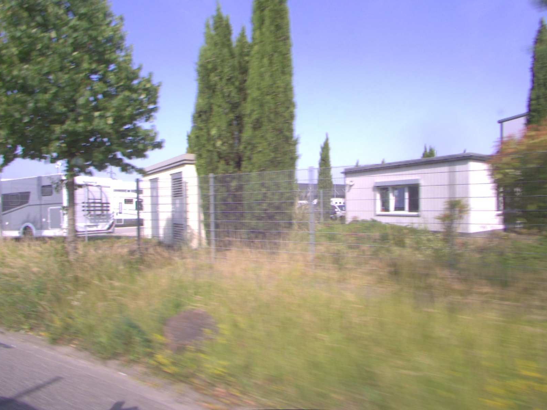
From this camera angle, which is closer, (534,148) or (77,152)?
(534,148)

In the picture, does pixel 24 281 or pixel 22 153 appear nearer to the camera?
pixel 24 281

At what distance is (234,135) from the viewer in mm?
8542

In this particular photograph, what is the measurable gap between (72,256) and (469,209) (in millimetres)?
11925

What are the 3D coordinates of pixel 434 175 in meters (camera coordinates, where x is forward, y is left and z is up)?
(12.94, -6.30, 1.11)

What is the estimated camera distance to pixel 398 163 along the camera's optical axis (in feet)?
46.6

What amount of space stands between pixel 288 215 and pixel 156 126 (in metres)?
3.68

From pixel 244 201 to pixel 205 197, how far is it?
4.54 ft

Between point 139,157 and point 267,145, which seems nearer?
point 139,157

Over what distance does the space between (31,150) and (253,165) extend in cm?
426

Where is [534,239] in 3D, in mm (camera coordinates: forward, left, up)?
(10584, -8488, -1086)

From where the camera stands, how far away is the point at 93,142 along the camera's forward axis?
18.2 ft

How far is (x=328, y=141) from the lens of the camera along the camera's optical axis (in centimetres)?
2170

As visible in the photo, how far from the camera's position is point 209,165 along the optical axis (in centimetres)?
843

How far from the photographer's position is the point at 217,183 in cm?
841

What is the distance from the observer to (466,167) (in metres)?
11.9

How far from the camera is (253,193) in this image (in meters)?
8.06

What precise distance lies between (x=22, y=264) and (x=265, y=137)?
5.18 m

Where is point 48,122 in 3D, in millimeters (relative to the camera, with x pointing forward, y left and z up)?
(4879, 3164, 1111)

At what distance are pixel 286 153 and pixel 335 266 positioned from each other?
2894 mm

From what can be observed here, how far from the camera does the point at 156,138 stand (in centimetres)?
576

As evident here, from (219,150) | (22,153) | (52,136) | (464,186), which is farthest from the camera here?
(464,186)

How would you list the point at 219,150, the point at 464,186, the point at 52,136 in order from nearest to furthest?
1. the point at 52,136
2. the point at 219,150
3. the point at 464,186
